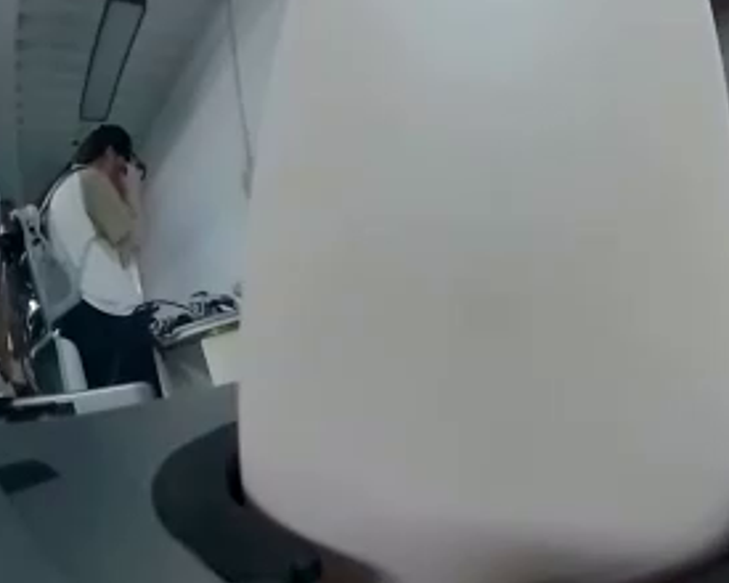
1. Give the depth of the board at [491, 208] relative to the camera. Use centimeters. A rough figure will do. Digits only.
6
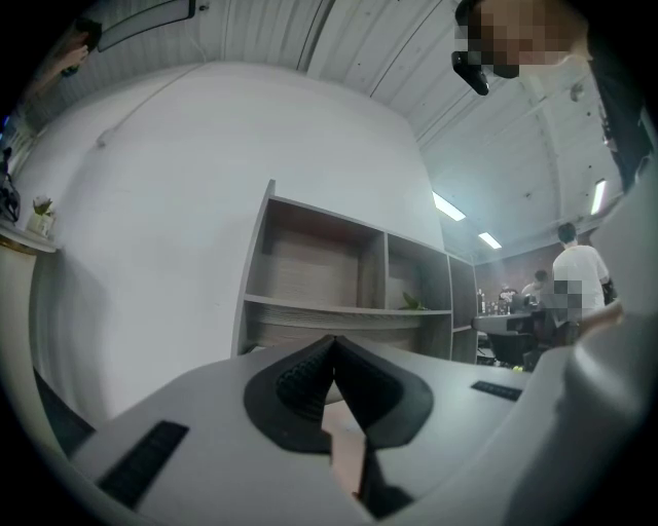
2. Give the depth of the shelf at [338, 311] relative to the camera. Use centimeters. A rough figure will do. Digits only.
31
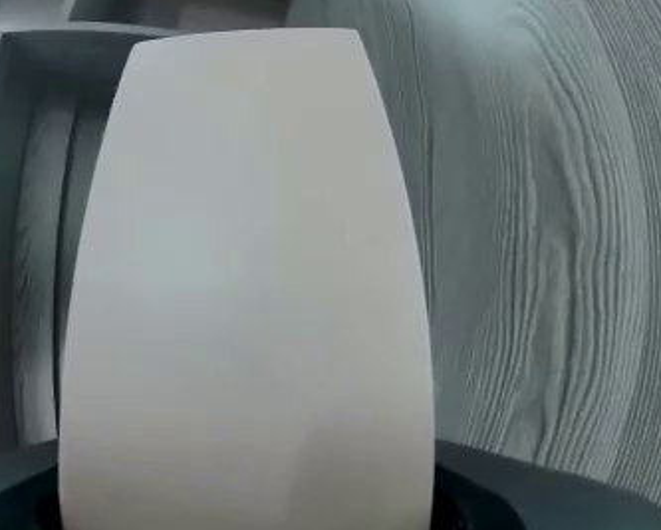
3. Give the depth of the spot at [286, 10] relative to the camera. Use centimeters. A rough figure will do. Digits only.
39
